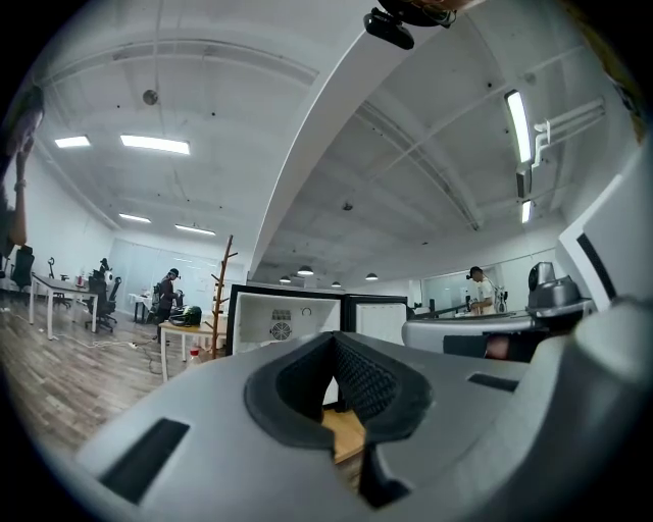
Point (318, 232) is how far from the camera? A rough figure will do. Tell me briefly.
Around 482 centimeters.
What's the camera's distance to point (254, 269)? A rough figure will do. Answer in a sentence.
The depth is 436 centimeters.
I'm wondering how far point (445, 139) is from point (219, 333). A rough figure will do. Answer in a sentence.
It comes to 395 centimeters.
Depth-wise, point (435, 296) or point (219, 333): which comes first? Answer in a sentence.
Point (219, 333) is closest.
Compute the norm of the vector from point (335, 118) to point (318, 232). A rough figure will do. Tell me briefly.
About 414 centimeters apart.
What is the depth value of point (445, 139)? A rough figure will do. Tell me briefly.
Maybe 159 centimeters.
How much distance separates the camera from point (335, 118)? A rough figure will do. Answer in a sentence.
Point (335, 118) sits about 69 centimeters away.
